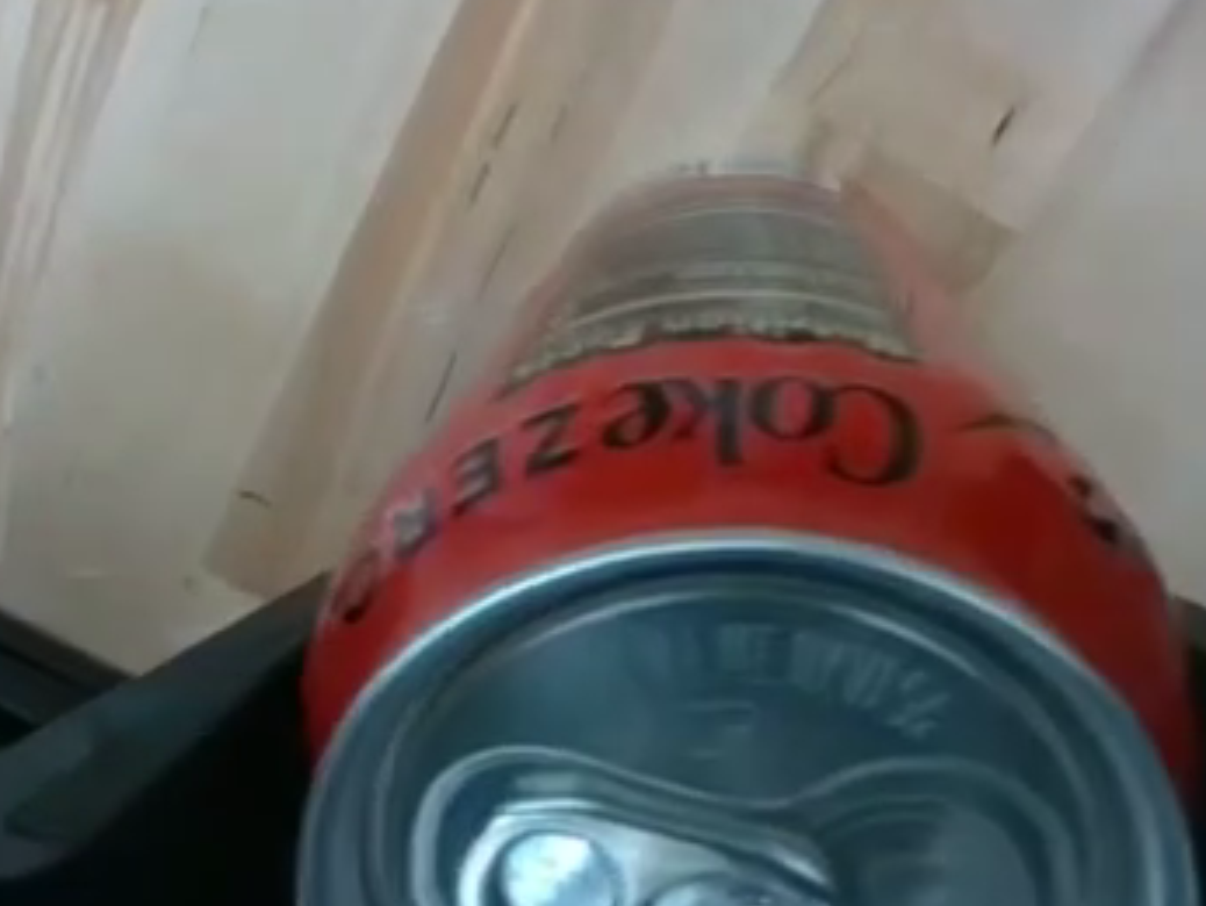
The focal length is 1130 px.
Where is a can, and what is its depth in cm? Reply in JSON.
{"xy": [744, 688], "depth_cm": 6.9}
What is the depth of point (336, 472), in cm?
19.4
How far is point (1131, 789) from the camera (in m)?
0.07
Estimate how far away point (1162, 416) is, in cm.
17.9
